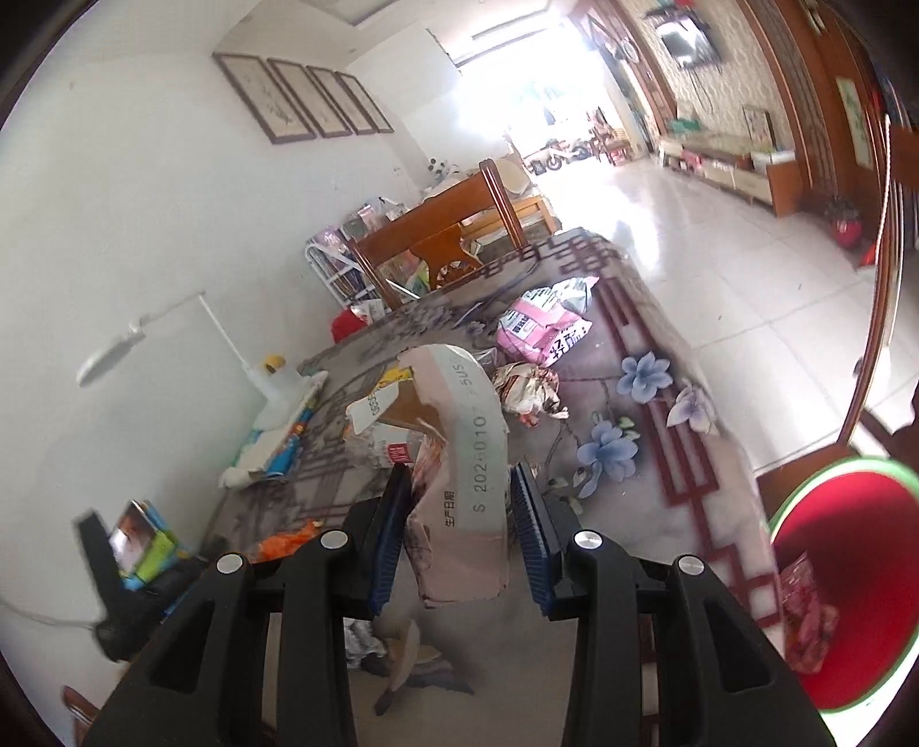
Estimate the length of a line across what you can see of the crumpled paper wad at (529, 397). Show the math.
Real size ≈ 5.9 cm
Endpoints: (521, 362), (536, 422)
Apparent size = √((536 − 521)² + (422 − 362)²) = 62 px
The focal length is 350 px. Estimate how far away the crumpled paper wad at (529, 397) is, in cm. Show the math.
Distance from the camera = focal length × real size / apparent size = 350 × 5.9 / 62 = 33.3 cm
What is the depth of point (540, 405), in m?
0.32
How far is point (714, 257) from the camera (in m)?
1.48
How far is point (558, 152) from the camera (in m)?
4.01
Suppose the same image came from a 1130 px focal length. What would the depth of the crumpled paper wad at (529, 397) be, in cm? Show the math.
Distance from the camera = focal length × real size / apparent size = 1130 × 5.9 / 62 = 107.5 cm
